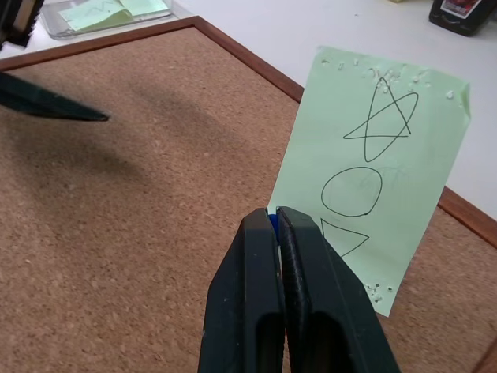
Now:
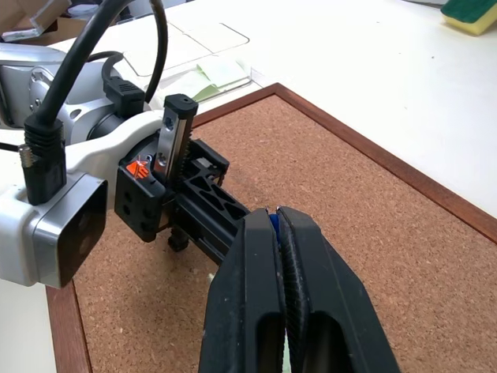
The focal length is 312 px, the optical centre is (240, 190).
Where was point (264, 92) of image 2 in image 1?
[182, 23]
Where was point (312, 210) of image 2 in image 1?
[214, 132]
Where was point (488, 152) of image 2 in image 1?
hidden
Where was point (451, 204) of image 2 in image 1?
hidden
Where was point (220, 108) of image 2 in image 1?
[130, 33]
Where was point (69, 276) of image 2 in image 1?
out of view
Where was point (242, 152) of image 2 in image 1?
[148, 76]
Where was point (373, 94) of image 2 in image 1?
[295, 39]
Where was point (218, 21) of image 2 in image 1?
out of view
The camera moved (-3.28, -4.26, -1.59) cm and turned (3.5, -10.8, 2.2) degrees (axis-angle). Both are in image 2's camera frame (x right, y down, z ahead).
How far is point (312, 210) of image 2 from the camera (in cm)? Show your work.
Same point in image 1: (214, 132)
Lens distortion: small
Without the rotation = (214, 132) rotated by (-3.5, 10.8, -2.2) degrees = (271, 151)
Parallax in y = 151 - 210 = -59 px
Pixels from centre = 151 - 190 = -39 px
Depth = (focal length * move down - pixels from centre * move ahead) / parallax = (312 * (-4.26) - (-39) * (-1.59)) / (-59) = (-1329.12 - 62.01) / (-59) = -1391.13 / (-59) = 23.6 cm
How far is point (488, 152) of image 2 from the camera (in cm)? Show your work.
Same point in image 1: hidden, so can't triangulate
Depth ~ 27.9 cm
